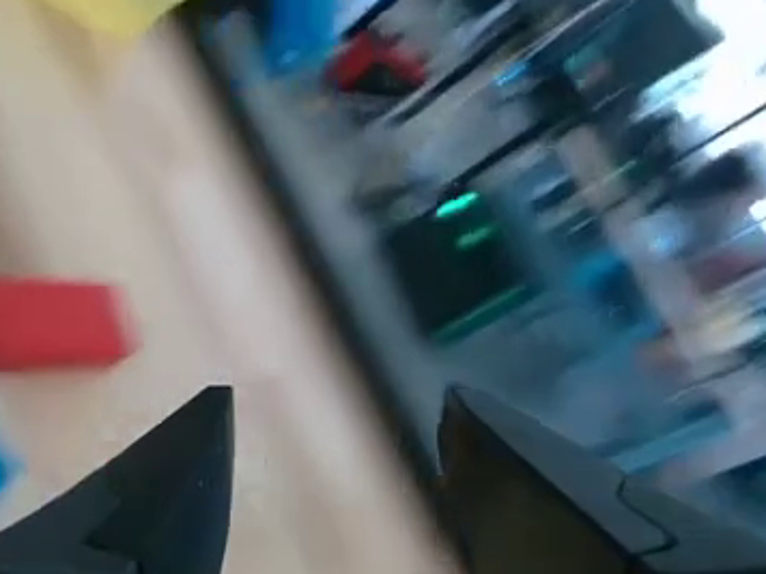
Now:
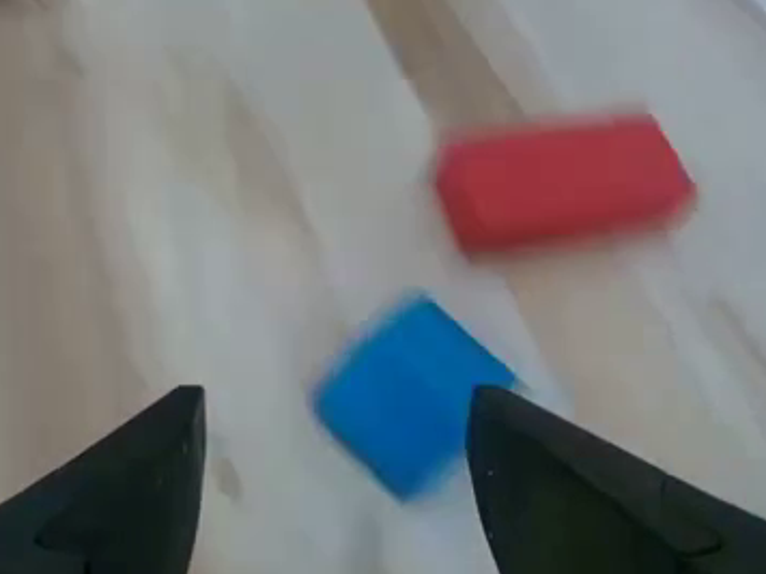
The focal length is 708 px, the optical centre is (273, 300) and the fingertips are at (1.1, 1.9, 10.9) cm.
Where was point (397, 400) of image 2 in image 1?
out of view
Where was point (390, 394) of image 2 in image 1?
out of view
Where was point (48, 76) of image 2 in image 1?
out of view
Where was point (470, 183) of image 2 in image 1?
out of view
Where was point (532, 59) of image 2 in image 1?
[36, 227]
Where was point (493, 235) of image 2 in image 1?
[1, 357]
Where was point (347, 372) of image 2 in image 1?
out of view
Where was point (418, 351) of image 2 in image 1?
out of view
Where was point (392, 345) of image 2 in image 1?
out of view
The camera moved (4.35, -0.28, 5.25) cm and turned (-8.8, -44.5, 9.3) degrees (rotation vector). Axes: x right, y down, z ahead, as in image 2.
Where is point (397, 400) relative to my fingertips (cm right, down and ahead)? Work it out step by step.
In image 1: out of view, so can't triangulate
Depth by eye ≈ 14.7 cm
Right of the camera = (x - centre x) · depth / focal length = (397 - 273) · 14.7 / 708 = 2.6 cm
Down from the camera = (y - centre y) · depth / focal length = (400 - 300) · 14.7 / 708 = 2.1 cm
From the fingertips = (right, down, depth) - fingertips = (2.6, 2.1, 14.7) - (1.1, 1.9, 10.9) = (1.5, 0.2, 3.8) cm
Is that point where the fingertips would close? no
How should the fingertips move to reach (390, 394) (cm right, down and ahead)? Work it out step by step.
In image 1: out of view, so can't triangulate
Depth by eye ≈ 14.7 cm
Right of the camera = (x - centre x) · depth / focal length = (390 - 273) · 14.7 / 708 = 2.4 cm
Down from the camera = (y - centre y) · depth / focal length = (394 - 300) · 14.7 / 708 = 2.0 cm
From the fingertips = (right, down, depth) - fingertips = (2.4, 2.0, 14.7) - (1.1, 1.9, 10.9) = (1.3, 0.1, 3.8) cm
Is that point where the fingertips would close? no
